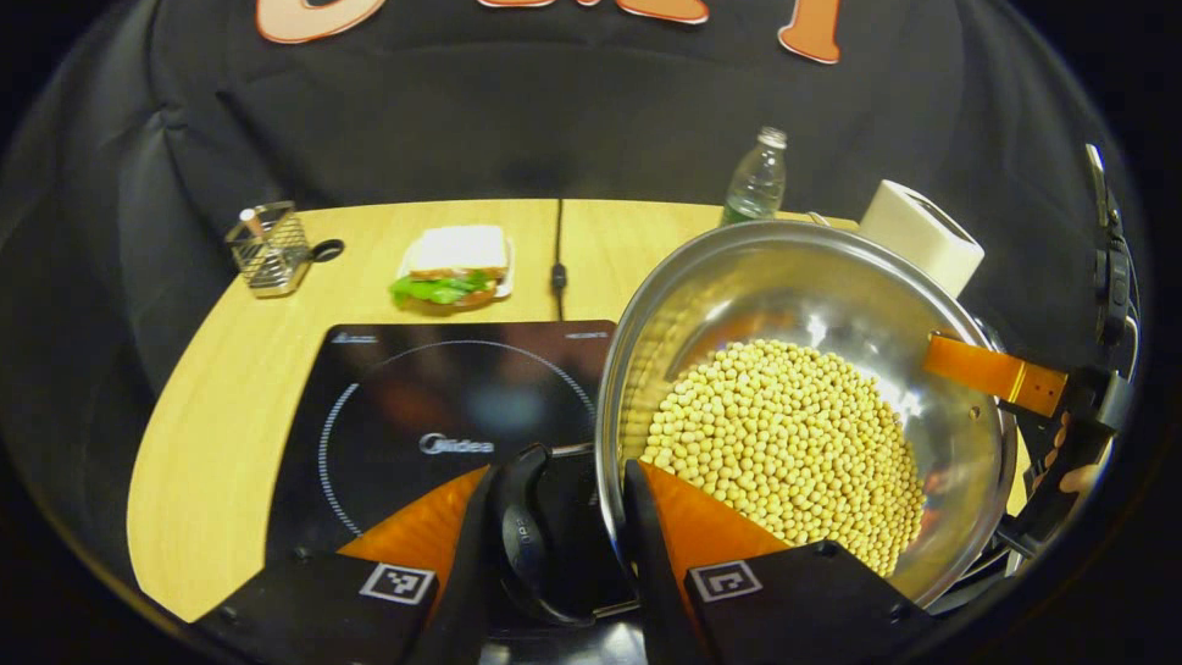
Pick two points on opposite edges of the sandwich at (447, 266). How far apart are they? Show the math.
Real size ≈ 11.9 cm
Endpoints: (404, 266), (508, 266)
Apparent size = 508 - 404 = 104 px
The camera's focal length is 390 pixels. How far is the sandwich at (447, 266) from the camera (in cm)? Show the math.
Distance = focal length × real size / apparent size = 390 × 11.9 / 104 = 44.6 cm
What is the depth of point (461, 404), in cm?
27.0
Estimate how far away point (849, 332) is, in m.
0.226
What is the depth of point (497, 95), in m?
0.502
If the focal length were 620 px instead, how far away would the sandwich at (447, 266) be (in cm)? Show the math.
Distance = focal length × real size / apparent size = 620 × 11.9 / 104 = 70.9 cm
